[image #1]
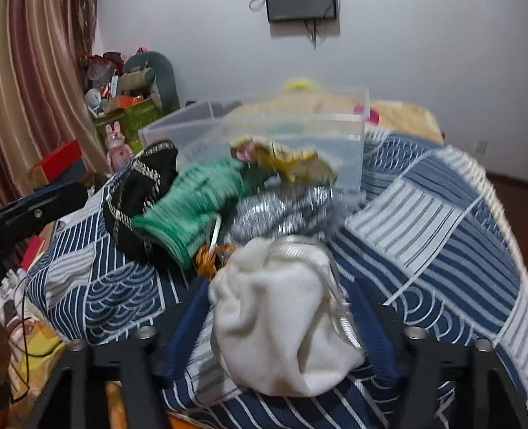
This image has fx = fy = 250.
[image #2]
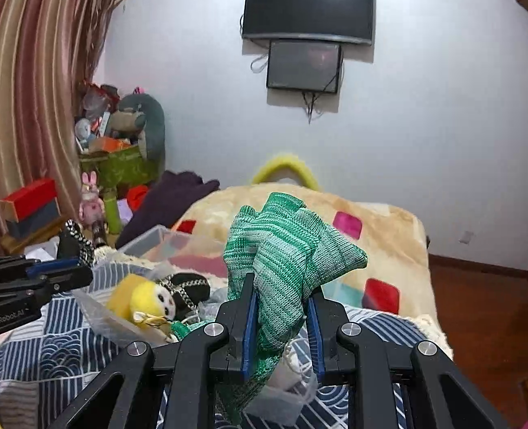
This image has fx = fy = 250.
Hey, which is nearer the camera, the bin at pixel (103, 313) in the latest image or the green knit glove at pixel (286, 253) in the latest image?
green knit glove
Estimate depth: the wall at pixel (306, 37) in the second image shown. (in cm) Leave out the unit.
109.9
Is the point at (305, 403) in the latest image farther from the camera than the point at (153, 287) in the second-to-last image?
No
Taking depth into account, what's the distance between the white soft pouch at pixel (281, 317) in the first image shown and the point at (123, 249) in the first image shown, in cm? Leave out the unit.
17.8
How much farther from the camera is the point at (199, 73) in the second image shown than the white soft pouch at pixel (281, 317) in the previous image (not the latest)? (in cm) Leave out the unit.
133.1
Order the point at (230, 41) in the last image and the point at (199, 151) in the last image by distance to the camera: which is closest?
point at (230, 41) in the last image
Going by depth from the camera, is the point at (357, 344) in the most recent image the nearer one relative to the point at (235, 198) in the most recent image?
Yes
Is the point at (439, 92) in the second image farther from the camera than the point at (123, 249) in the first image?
Yes
